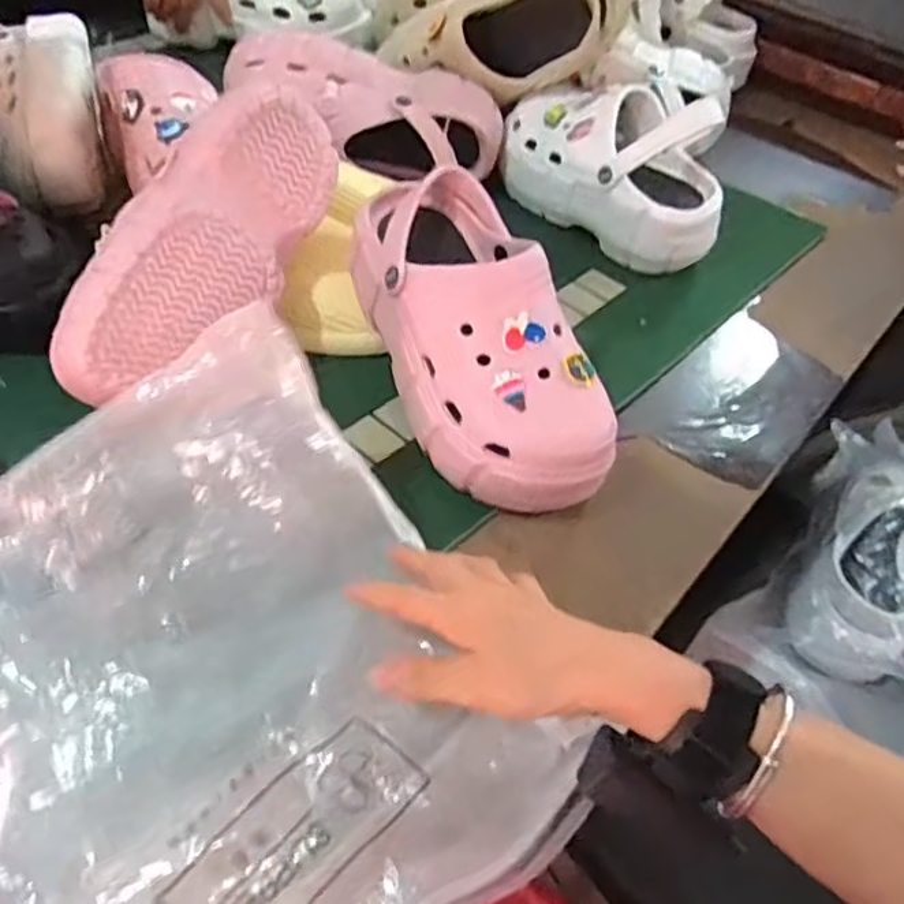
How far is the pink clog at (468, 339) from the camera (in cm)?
52.4
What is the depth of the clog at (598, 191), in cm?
73.0
